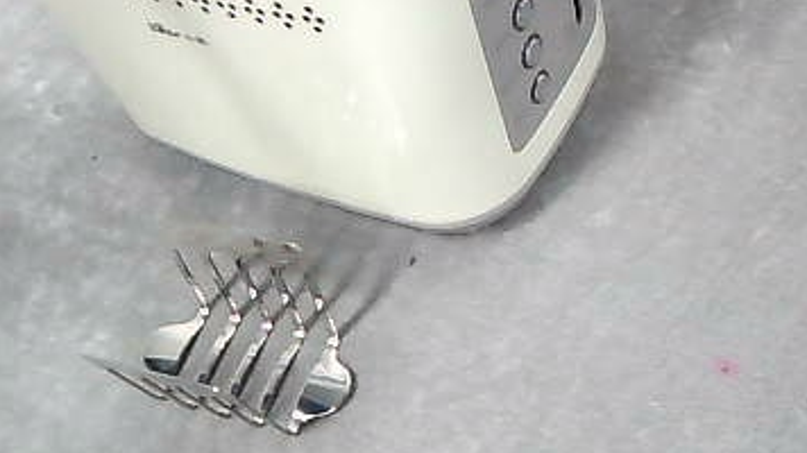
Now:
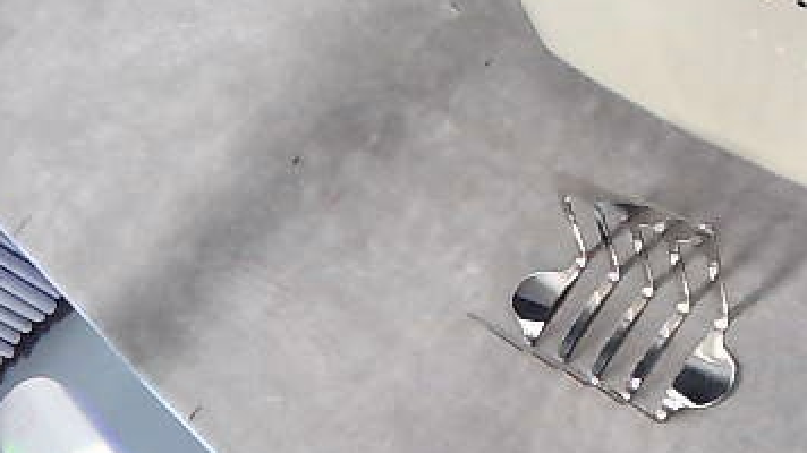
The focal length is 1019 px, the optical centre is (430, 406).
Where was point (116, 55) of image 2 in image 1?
out of view
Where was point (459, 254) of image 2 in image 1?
[86, 326]
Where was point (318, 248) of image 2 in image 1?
out of view
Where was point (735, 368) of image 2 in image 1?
[351, 376]
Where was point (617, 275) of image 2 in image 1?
[238, 317]
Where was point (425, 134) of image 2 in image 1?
[40, 226]
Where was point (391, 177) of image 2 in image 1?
[11, 269]
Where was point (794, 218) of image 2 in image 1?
[379, 246]
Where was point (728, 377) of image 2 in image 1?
[346, 385]
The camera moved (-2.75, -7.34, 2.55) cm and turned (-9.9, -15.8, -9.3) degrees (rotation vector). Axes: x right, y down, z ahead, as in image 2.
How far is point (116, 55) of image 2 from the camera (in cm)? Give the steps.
Same point in image 1: out of view, so can't triangulate
Depth by eye ~ 69.4 cm
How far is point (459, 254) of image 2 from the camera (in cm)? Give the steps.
Same point in image 1: (86, 326)
Lens distortion: small
Without the rotation = (86, 326) rotated by (9.9, 15.8, 9.3) degrees = (404, 121)
Shift in y = 121 - 254 = -133 px
Pixels from centre = 121 - 406 = -285 px
Depth = (focal length * move down - pixels from centre * move ahead) / shift = (1019 * (-7.34) - (-285) * 2.55) / (-133) = (-7479.46 - (-726.75)) / (-133) = -6752.71 / (-133) = 50.8 cm
